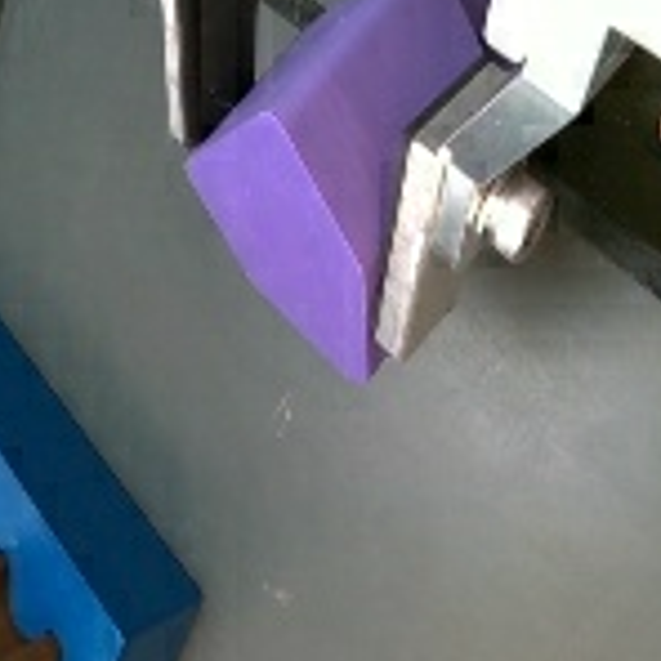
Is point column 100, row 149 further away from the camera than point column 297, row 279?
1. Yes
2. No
1
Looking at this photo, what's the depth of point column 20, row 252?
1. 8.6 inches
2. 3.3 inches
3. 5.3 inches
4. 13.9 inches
4
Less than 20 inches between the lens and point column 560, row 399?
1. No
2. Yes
2
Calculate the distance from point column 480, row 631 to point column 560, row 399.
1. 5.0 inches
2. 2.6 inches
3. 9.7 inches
2
